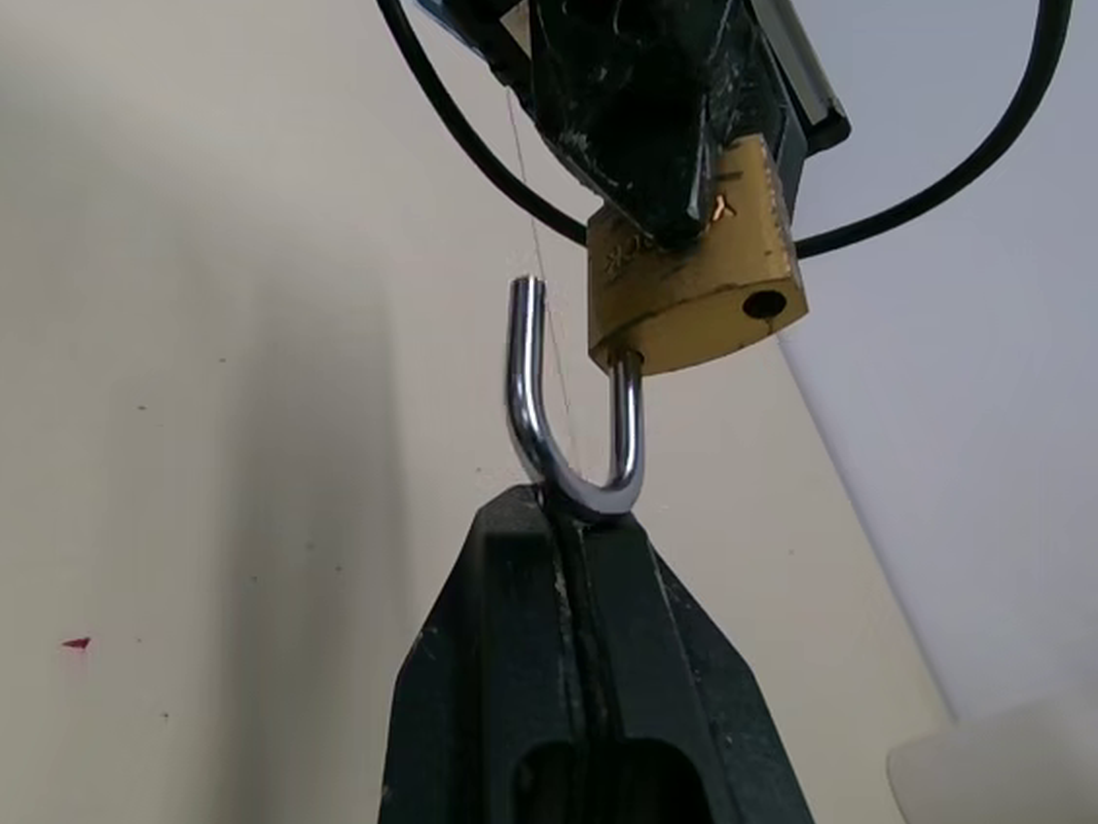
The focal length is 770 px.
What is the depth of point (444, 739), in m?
0.063
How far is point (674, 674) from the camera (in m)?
0.064
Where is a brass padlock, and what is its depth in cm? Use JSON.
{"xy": [690, 308], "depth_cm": 10.1}
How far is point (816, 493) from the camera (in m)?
0.627
